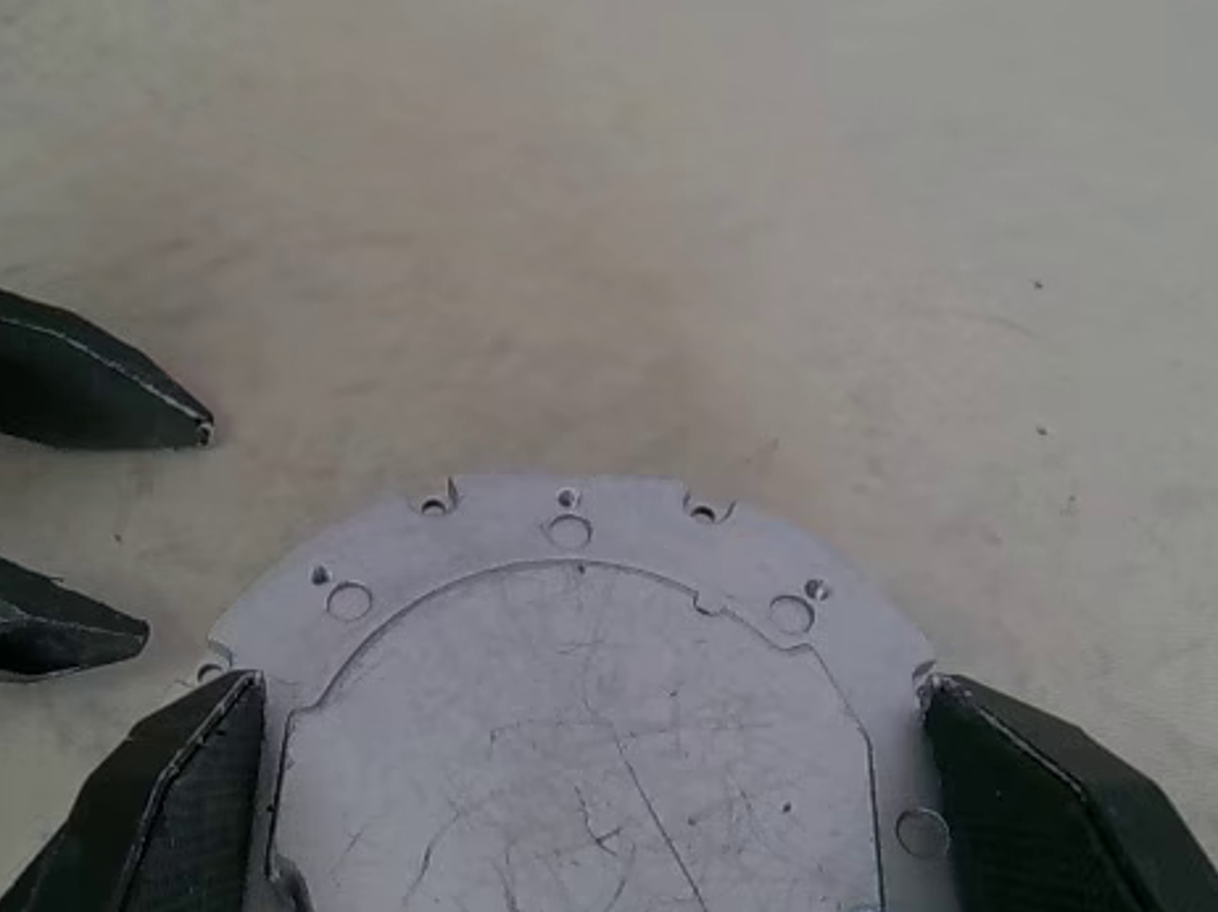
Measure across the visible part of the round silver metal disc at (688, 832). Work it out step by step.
Actual span ≈ 6.2 cm
Opposite edges: (267, 832), (942, 832)
Span in pixels = 942 - 267 = 675 px
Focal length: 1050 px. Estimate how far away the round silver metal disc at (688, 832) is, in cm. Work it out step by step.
Depth = focal length * actual span / span in pixels = 1050 * 6.2 / 675 = 9.6 cm
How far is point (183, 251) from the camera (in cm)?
22.9
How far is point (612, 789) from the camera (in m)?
0.097
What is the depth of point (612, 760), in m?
0.098
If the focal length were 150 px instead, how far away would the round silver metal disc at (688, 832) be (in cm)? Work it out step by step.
Depth = focal length * actual span / span in pixels = 150 * 6.2 / 675 = 1.4 cm
